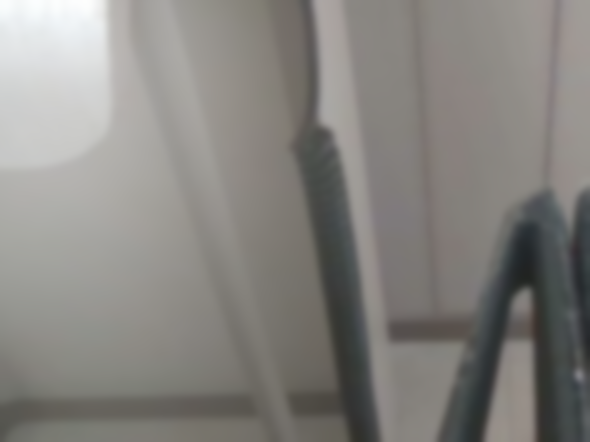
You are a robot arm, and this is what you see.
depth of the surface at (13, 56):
29.2 cm.
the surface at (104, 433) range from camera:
119.9 cm.
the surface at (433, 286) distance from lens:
106.9 cm.
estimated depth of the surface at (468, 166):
90.8 cm.
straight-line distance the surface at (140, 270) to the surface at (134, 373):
22.6 cm.
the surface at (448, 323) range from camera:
111.7 cm.
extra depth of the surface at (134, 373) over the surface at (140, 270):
17.2 cm.
